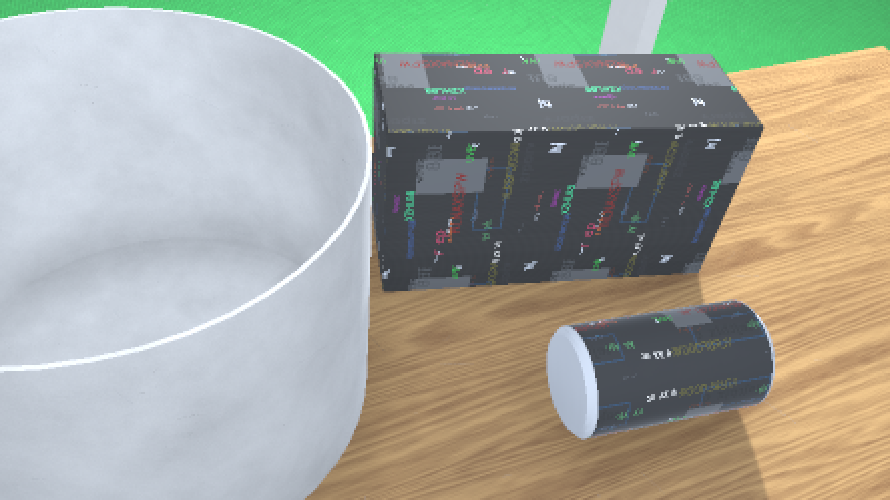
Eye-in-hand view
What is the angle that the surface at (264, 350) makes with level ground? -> 90 deg
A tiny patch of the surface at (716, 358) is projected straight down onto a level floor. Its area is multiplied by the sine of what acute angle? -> 56 deg
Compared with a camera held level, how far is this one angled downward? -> 44 deg
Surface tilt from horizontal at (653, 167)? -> 90 deg
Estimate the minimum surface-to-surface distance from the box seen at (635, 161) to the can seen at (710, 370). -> 6.6 centimetres
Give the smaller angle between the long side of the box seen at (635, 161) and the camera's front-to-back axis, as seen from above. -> 77 deg
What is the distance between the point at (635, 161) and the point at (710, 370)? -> 13.7 centimetres
